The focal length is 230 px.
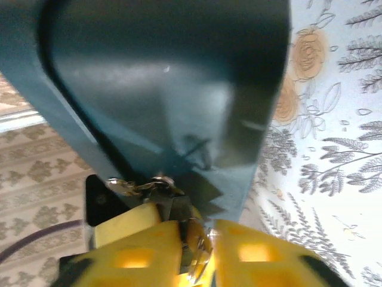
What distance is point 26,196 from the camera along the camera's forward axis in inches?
26.60

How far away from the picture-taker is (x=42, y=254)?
631 mm

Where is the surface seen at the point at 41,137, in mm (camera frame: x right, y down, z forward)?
(-483, -18, 736)

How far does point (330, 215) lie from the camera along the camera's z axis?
0.522 ft

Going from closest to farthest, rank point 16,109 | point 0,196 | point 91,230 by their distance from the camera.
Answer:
point 91,230 → point 0,196 → point 16,109

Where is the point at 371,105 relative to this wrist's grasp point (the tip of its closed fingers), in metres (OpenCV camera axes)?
(0.085, -0.054, 0.019)

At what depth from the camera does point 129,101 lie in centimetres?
6.1

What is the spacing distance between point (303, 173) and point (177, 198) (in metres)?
0.12

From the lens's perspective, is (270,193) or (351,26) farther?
(270,193)

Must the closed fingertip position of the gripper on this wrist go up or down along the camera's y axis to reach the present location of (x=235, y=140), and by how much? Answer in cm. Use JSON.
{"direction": "up", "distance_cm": 3.6}

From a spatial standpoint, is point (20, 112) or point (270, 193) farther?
point (20, 112)

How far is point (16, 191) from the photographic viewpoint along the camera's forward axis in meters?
0.68

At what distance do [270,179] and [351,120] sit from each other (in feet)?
0.37

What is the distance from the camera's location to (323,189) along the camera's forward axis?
0.16m

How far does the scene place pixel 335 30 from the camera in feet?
0.39

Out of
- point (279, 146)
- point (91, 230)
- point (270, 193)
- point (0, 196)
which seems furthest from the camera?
point (0, 196)

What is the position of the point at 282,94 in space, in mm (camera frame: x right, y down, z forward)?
(68, -37, 175)

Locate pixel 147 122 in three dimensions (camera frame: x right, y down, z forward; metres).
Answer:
(-0.013, -0.006, 0.067)

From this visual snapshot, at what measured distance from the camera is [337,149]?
139 mm

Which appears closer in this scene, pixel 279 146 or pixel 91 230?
pixel 91 230

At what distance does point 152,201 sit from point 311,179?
122mm

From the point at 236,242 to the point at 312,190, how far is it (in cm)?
12.4

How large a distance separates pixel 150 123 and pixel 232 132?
2.4 cm

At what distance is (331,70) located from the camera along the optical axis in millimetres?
128

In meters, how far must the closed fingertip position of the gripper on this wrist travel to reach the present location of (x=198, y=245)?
0.007

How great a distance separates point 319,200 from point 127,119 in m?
0.16

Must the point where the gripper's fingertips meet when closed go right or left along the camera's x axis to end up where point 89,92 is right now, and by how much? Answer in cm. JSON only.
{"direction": "left", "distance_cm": 2.7}
